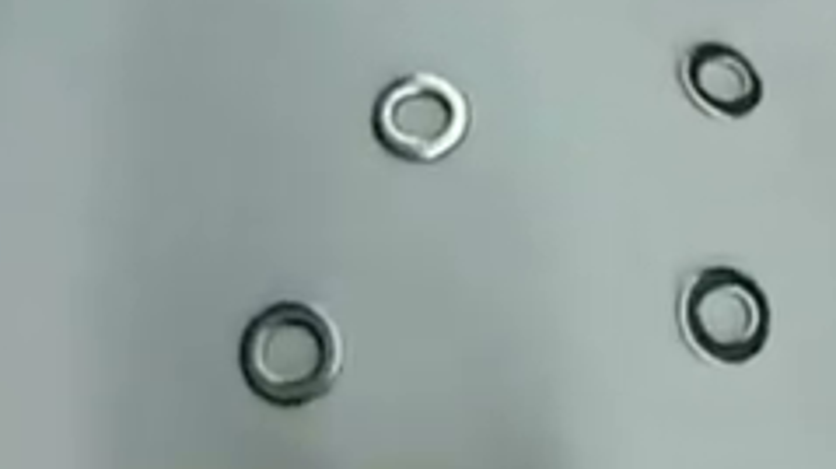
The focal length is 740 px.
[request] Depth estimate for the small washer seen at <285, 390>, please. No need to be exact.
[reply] I'd say 13 cm.
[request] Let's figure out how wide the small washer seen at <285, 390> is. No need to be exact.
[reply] I'd put it at 2 cm.
